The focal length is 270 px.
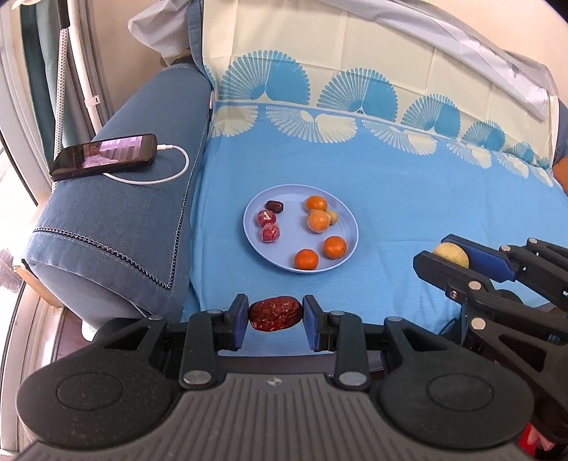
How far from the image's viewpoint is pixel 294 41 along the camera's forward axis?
1.946 feet

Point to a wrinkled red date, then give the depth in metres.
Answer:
(275,314), 0.131 metres

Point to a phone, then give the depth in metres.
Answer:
(103, 156), 0.295 metres

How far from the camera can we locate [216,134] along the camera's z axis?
2.150 feet

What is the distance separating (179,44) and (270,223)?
637 mm

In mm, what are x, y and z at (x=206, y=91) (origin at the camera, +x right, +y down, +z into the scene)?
(-190, -393, 615)

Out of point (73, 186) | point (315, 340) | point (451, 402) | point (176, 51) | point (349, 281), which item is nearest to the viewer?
point (451, 402)

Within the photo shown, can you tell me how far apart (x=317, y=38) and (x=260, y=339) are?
76.2cm

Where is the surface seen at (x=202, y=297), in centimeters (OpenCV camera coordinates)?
(-10.5, 8.5, 35.5)

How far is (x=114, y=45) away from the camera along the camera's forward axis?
65.4 centimetres

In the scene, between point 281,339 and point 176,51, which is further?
point 176,51

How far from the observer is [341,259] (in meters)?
0.42

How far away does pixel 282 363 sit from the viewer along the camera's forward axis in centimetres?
32.7

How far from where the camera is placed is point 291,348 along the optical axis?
34.1 cm

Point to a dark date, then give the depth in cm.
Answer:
(274, 206), 48.0 cm

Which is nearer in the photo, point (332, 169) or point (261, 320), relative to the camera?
point (261, 320)

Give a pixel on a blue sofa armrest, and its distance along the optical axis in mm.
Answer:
(117, 220), 267 mm

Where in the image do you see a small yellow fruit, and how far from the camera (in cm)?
(333, 216), 47.2 cm

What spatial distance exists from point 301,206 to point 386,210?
0.616 feet

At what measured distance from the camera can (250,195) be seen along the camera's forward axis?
0.51 m

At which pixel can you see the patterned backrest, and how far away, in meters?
(355,71), 0.656 meters

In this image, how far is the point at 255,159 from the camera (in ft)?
1.96
